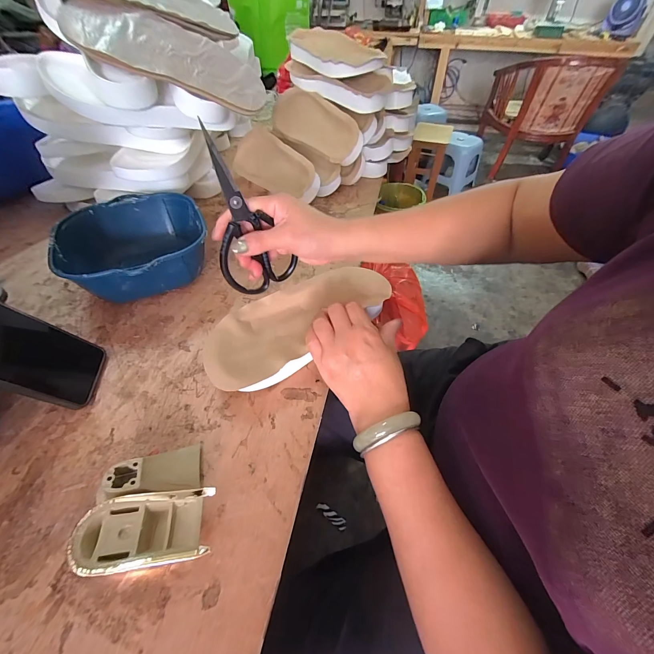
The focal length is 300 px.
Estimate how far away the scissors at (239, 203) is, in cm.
31.5
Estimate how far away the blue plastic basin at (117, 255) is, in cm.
43.7
